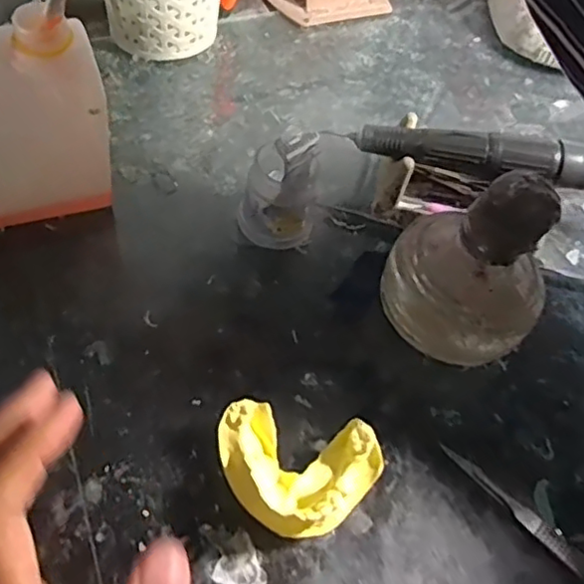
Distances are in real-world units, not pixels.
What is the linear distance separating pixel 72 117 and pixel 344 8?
30.2 cm

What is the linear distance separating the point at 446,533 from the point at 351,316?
0.108 m

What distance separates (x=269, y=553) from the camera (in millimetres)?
280

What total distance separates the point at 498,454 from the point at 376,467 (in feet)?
0.223

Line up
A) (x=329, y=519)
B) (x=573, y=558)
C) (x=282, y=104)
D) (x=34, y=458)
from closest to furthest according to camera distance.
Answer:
1. (x=34, y=458)
2. (x=329, y=519)
3. (x=573, y=558)
4. (x=282, y=104)

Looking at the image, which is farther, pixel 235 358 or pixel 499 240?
pixel 235 358

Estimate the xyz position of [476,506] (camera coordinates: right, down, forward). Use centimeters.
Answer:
(7.9, 9.2, 30.4)

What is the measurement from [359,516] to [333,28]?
1.212 ft

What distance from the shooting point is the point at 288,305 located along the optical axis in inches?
13.52

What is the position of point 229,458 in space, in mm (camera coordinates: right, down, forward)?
(-29, 70, 282)

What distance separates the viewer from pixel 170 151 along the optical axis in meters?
0.393

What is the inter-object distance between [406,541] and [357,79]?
1.036 feet

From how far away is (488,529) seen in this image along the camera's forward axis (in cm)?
30.0

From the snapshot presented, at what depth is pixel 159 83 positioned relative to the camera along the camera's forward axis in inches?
16.82

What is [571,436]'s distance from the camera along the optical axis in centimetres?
33.0

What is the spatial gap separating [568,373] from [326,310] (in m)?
0.127

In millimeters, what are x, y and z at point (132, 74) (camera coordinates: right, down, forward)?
(-117, -159, 429)

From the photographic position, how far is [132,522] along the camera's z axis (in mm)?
277

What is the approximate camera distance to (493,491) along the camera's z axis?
30.8cm

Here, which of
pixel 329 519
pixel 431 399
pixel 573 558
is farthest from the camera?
pixel 431 399

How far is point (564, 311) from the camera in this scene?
1.225 ft

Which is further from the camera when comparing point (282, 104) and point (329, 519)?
point (282, 104)
